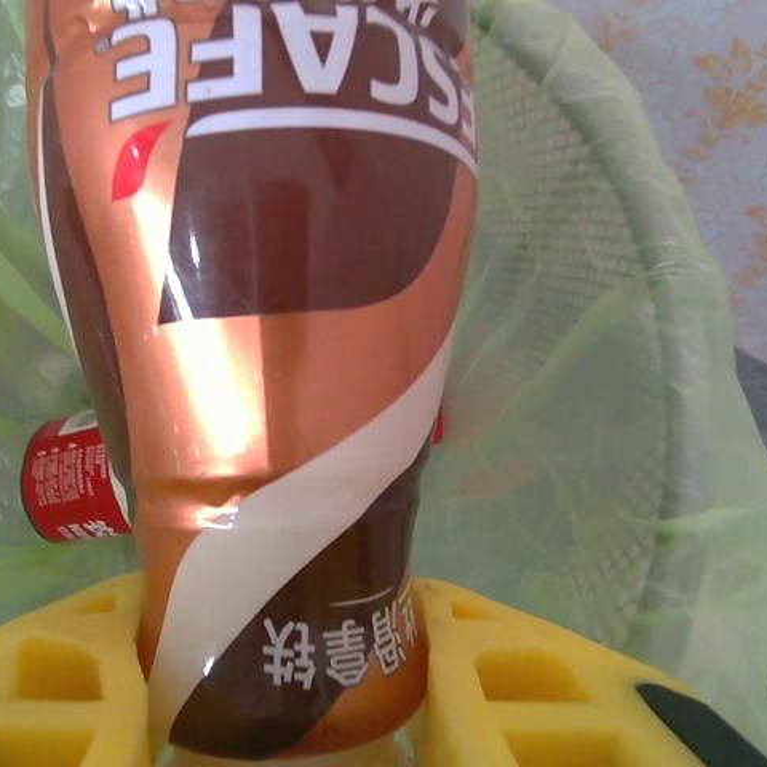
1. how much left or right till im lined up with the brown bottle at <253, 166>
In centimeters, please.
Left: 0.5 cm
